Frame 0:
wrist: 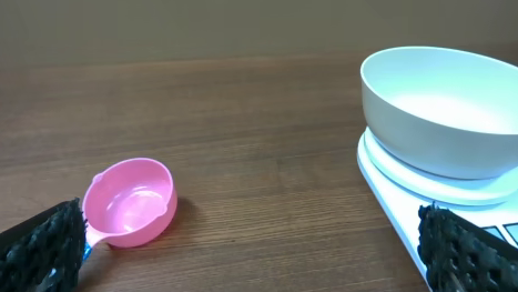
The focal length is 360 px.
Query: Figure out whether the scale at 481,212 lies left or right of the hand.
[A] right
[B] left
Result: A
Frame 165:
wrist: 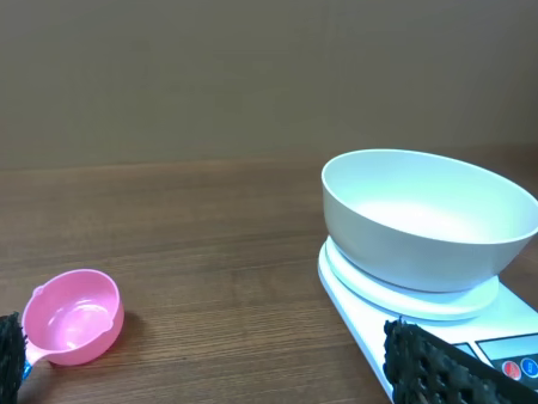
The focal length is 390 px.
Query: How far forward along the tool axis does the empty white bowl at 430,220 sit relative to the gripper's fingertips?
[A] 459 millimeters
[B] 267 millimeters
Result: B
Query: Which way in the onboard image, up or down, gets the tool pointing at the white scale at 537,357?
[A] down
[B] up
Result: A
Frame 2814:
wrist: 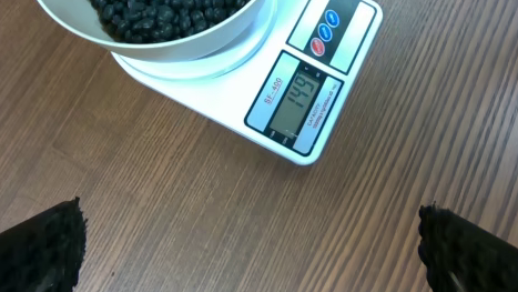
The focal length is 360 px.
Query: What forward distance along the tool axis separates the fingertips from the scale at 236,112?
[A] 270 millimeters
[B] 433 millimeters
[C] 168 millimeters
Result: C
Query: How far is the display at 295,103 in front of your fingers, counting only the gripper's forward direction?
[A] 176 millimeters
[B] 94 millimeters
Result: A
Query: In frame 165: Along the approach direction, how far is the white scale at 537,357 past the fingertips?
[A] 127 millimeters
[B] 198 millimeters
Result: A
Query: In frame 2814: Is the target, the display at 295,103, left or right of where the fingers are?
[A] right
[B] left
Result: A
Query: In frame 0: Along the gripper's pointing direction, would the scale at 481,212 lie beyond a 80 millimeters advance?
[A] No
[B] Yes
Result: B
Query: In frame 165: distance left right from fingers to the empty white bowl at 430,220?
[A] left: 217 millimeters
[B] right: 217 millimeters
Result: B
